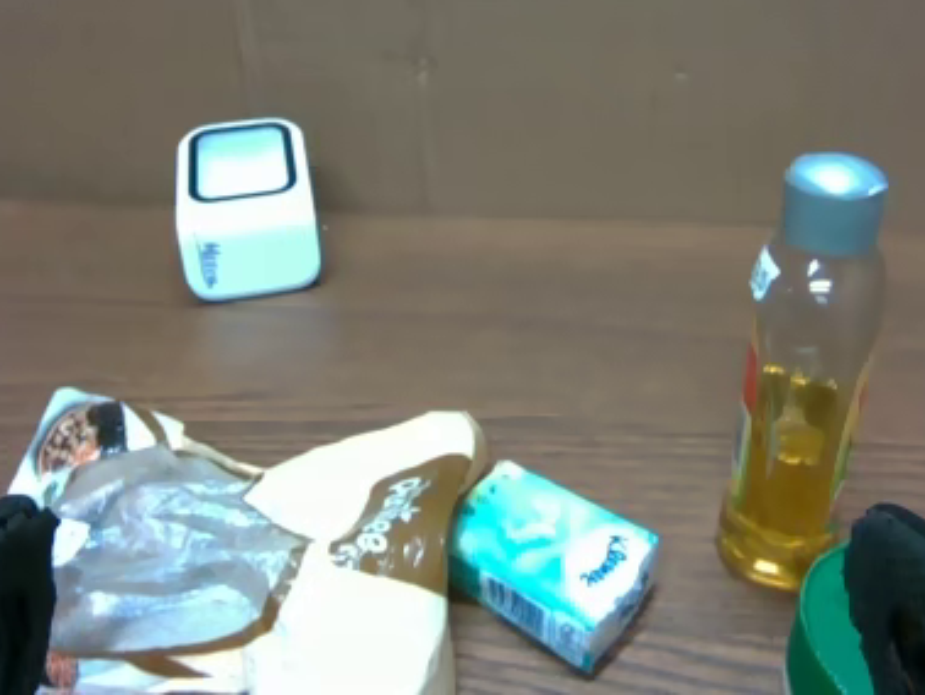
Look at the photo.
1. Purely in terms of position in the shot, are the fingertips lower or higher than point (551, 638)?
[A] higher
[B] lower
A
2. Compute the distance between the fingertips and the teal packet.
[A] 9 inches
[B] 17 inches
A
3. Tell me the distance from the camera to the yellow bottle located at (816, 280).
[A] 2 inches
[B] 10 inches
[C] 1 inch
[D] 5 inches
B
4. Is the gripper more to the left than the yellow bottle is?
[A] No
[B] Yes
B
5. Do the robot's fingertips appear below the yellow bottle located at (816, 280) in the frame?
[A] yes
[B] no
A
